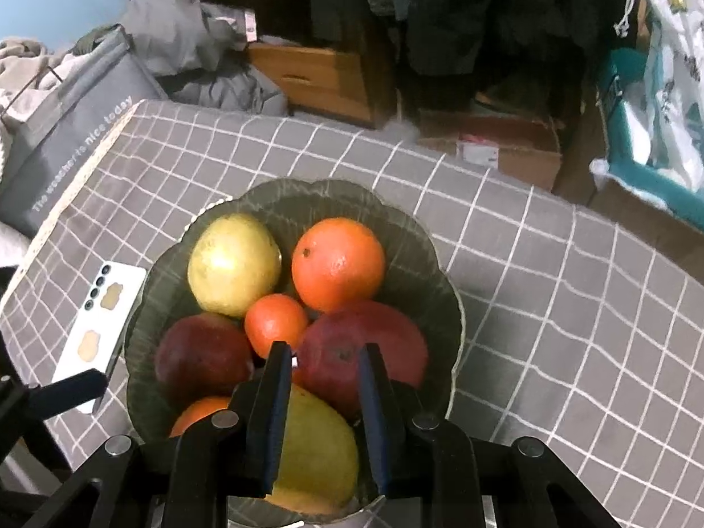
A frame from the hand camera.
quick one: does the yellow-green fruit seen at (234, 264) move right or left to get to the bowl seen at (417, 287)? Right
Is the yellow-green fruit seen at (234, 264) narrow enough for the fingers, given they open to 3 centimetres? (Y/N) N
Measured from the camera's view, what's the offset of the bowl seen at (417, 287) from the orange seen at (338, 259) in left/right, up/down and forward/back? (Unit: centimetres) Right by 5.4 centimetres, down by 1.8 centimetres, forward by 1.2 centimetres
